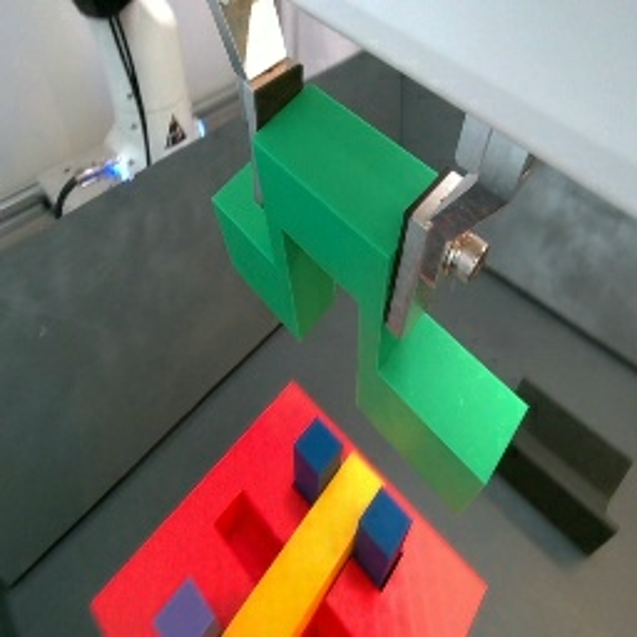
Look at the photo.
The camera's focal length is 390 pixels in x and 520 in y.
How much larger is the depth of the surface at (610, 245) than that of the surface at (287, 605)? 9.5 inches.
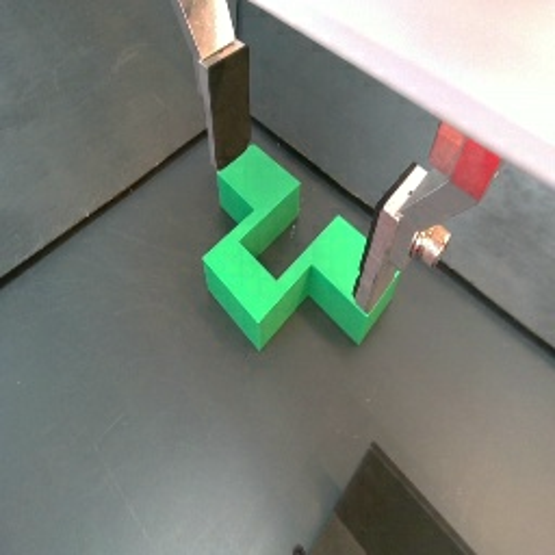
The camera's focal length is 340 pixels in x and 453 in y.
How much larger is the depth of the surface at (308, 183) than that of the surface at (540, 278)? 3.5 inches.
